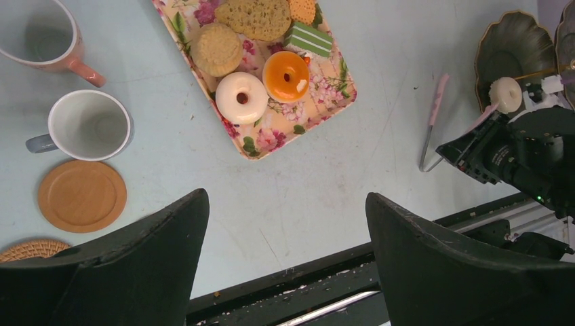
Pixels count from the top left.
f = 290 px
Going by the picture, should the orange round coaster at (83, 195) be shifted right or left to make it more off-centre? Left
Coming at the white donut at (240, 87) from the side opposite the gripper: is that from the left or right in the image? Left
A stop to keep the white donut from being shoved away by the gripper should go on which side of the white donut, left or right, in the camera's view? Left
